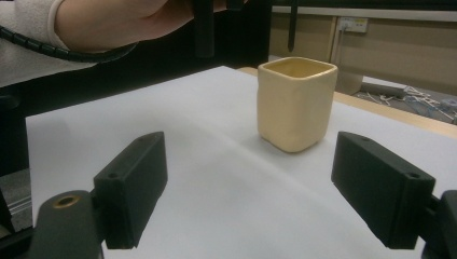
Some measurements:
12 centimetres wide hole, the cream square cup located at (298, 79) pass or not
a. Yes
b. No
a
